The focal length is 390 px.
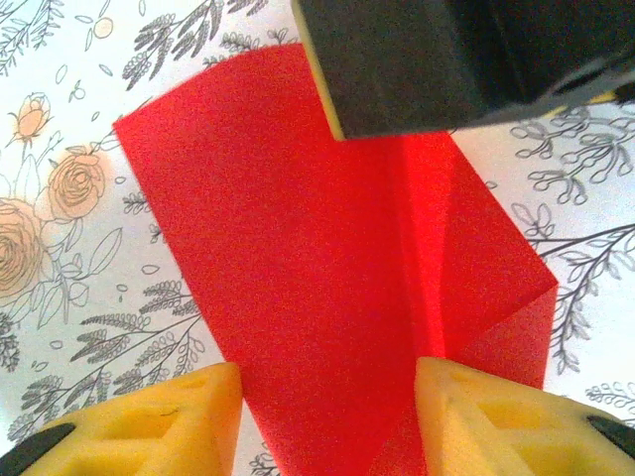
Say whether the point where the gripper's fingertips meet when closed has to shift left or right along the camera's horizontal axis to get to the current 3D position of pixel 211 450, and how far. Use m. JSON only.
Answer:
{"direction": "left", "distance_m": 0.022}

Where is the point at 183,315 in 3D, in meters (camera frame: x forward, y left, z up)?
(0.132, 0.047, -0.027)

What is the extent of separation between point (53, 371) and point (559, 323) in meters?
0.171

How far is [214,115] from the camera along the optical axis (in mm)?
133

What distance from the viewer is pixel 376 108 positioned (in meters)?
0.068

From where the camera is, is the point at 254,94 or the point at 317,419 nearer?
the point at 317,419

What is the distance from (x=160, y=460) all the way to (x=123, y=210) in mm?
109

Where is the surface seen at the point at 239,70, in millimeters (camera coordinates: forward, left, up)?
(134, 28, 59)

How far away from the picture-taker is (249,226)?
0.120 m

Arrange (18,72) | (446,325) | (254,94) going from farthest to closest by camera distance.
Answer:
1. (18,72)
2. (254,94)
3. (446,325)

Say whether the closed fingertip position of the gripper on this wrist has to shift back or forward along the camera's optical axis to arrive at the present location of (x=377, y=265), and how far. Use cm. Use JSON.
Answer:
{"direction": "forward", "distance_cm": 2.1}

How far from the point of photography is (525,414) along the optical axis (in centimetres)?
7.0

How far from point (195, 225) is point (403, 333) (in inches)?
2.85

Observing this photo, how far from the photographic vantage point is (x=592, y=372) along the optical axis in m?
0.102

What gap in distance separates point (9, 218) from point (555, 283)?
0.648 feet

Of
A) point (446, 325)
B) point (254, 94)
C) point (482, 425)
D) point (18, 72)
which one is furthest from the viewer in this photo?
point (18, 72)

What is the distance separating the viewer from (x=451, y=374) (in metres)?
0.081

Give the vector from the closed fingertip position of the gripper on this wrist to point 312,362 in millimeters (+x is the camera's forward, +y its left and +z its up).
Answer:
(16, 4, -1)

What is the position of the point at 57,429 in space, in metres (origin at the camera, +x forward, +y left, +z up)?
(0.064, 0.044, -0.032)

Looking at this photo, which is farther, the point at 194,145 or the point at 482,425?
the point at 194,145

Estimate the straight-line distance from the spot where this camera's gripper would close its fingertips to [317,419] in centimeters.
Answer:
2.2

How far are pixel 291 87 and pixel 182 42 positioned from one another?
0.052m

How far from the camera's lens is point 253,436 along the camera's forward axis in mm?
122

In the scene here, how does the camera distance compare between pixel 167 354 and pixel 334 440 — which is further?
pixel 167 354

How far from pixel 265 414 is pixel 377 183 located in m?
0.075

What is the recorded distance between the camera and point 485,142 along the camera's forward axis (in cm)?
11.6

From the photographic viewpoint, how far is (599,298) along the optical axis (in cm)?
10.4
